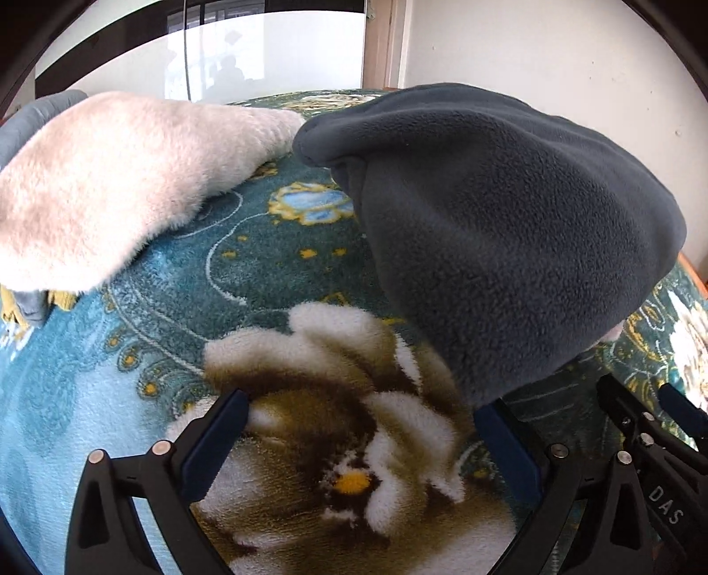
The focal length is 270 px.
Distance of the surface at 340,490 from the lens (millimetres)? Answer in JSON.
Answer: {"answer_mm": 85}
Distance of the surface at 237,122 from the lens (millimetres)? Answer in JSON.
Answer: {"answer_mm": 188}
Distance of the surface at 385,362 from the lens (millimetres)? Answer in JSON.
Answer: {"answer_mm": 122}
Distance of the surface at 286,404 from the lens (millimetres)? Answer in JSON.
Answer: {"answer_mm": 106}
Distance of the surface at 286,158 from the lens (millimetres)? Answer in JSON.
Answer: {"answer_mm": 285}
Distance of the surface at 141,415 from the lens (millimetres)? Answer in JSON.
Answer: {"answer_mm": 93}
